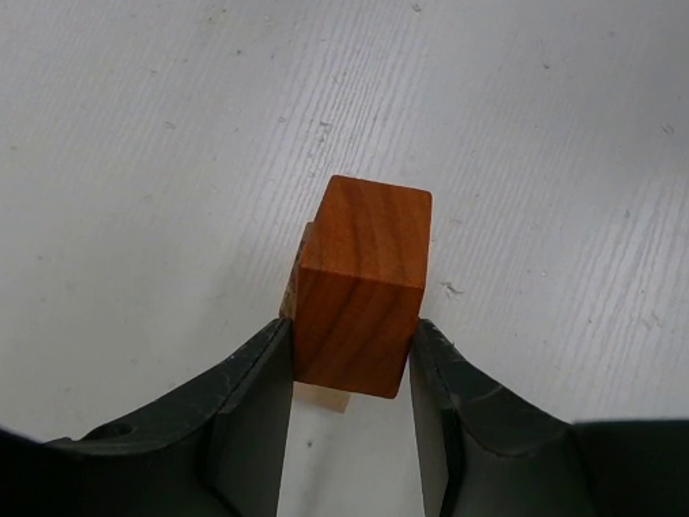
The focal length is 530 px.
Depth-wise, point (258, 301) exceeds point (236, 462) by 14.1 centimeters.
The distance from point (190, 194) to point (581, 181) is 17.0 centimeters.
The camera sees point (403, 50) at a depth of 23.7 centimeters.
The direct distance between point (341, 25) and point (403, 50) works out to 3.0 centimeters.
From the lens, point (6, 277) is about 23.4 centimeters away.
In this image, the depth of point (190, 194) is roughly 23.4 centimeters.
